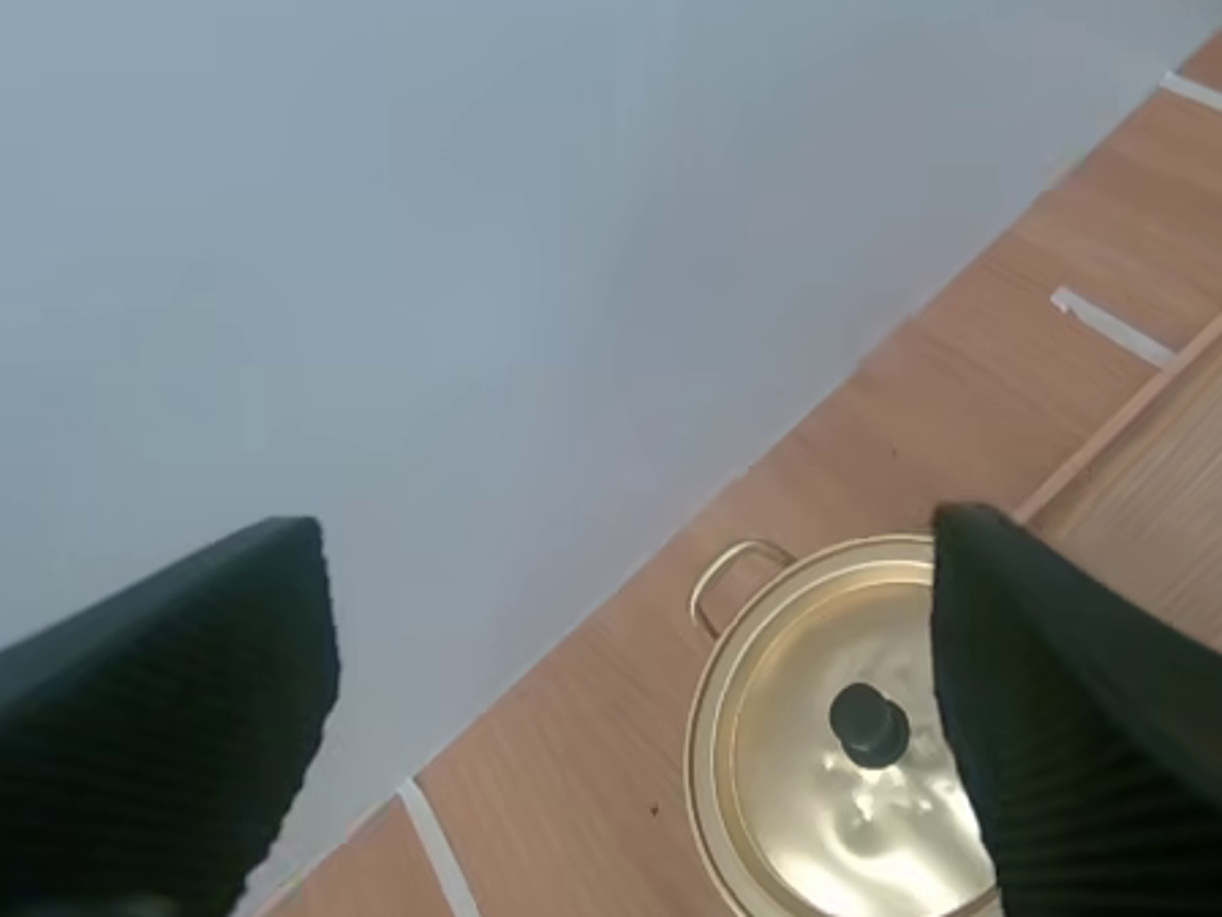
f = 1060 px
In order to be centred horizontally, the lid would have to be shifted to the left.
To reach the horizontal middle of the picture, the round black knob must slide left.
